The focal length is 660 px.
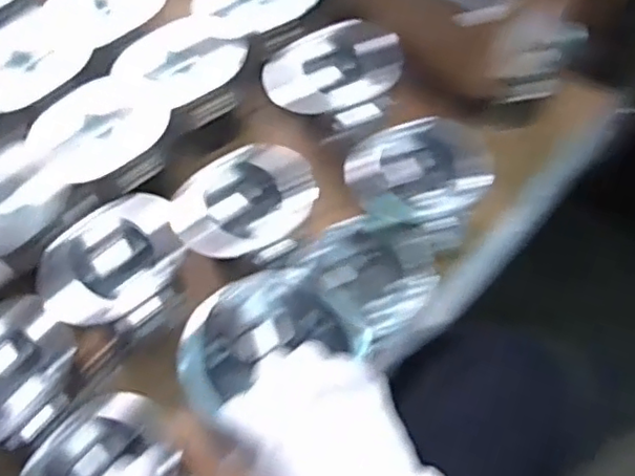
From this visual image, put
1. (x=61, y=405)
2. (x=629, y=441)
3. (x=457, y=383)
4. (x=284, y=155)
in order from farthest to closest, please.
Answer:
(x=629, y=441), (x=284, y=155), (x=61, y=405), (x=457, y=383)

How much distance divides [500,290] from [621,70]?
326mm

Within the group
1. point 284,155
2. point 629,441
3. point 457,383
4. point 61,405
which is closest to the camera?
point 457,383

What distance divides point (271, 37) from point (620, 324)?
1.882 feet

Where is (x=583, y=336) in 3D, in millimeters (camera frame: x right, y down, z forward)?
(354, 131, 877)

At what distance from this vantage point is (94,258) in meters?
0.644

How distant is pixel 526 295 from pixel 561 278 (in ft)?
0.167

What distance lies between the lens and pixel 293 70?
71.8cm

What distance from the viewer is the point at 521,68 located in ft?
2.271

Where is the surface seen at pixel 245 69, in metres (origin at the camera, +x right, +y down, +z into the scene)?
(-0.078, -0.182, 0.717)

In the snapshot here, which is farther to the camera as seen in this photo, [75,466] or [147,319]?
[147,319]

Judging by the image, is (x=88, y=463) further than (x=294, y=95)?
No

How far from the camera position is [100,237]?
63.4 cm

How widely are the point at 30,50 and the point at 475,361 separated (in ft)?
1.893

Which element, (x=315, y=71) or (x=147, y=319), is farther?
(x=315, y=71)

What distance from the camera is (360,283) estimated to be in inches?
25.19

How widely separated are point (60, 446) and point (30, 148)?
1.064ft

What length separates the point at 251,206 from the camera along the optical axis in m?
0.677

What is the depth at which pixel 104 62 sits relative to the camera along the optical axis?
0.723 metres

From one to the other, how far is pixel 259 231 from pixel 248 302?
0.187 meters

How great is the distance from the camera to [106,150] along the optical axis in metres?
0.679

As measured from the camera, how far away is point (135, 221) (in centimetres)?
64.8

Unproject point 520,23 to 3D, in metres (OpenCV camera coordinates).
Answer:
(0.196, -0.207, 0.636)
